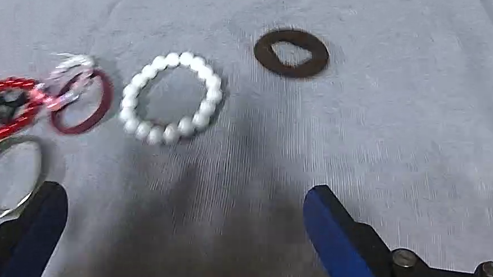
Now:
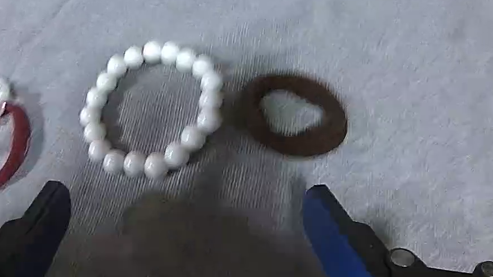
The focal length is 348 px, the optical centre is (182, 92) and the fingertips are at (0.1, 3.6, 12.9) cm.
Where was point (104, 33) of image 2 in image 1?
[157, 19]
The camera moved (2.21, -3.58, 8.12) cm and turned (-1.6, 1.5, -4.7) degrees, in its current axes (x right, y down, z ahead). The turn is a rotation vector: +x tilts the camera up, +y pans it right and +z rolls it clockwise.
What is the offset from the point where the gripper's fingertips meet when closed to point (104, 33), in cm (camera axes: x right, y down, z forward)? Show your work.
Match in image 1: (157, 19)
Lens distortion: small
With the camera's turn undone = (157, 19) rotated by (1.6, -1.5, 4.7) degrees = (154, 6)
Parallax in x = 154 - 104 = 50 px
Pixels from centre = 154 - 182 = -28 px
Depth = (focal length · move right - pixels from centre · move ahead) / parallax = (348 · 2.21 - (-28) · 8.12) / 50 = (769.08 - (-227.36)) / 50 = 996.44 / 50 = 19.9 cm
Right of the camera ≈ -4.6 cm
Down from the camera ≈ -3.5 cm
Offset = (right, down, depth) - fingertips = (-4.6, -3.5, 19.9) - (0.1, 3.6, 12.9) = (-4.7, -7.1, 7.0) cm
Between the fingers? no
